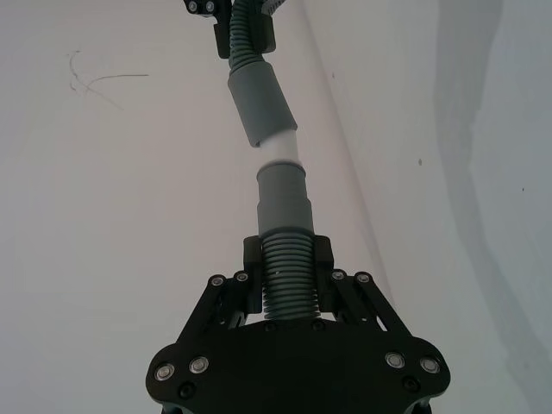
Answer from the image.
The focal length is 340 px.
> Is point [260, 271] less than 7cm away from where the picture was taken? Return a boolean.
false
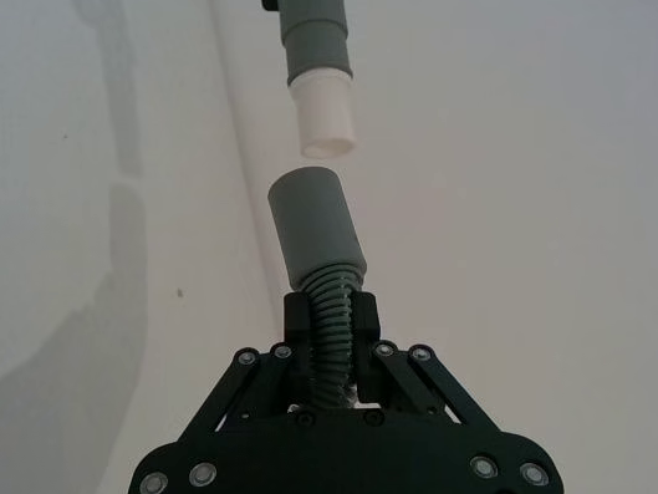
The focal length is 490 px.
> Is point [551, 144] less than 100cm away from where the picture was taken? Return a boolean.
true
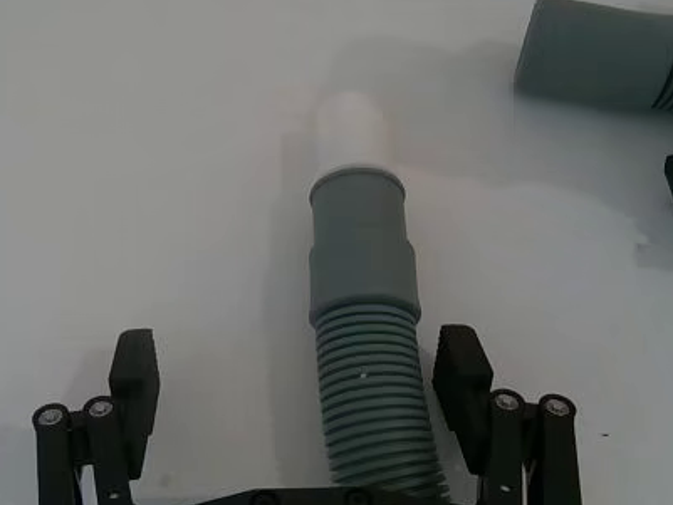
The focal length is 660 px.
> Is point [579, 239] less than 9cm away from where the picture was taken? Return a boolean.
false
